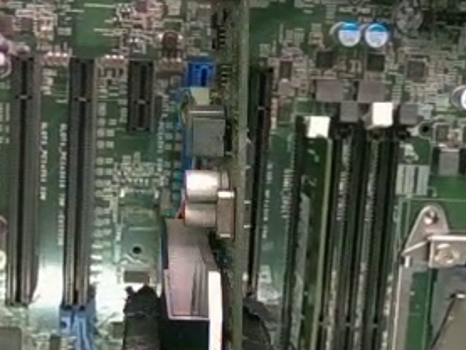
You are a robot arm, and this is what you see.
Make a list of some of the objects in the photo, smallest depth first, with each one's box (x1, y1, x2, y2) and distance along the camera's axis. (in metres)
1. blue capacitor: [335, 22, 362, 49]; 0.226 m
2. blue capacitor: [363, 22, 390, 50]; 0.227 m
3. black PCIe slot: [126, 61, 155, 133]; 0.228 m
4. black memory slot: [246, 67, 273, 296]; 0.229 m
5. black PCIe slot: [7, 56, 42, 306]; 0.230 m
6. black memory slot: [62, 59, 96, 306]; 0.236 m

